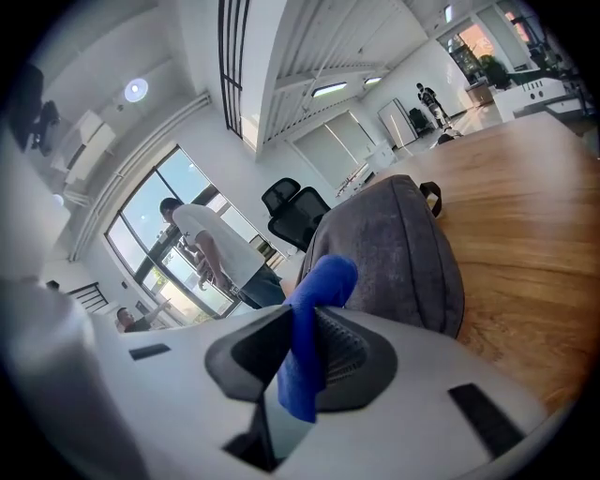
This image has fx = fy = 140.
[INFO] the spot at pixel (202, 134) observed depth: 283.0 cm
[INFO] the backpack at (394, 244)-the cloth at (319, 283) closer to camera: The cloth
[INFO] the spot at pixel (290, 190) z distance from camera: 113.3 cm
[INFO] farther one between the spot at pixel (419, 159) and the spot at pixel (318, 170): The spot at pixel (318, 170)
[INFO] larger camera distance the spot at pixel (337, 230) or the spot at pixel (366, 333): The spot at pixel (337, 230)
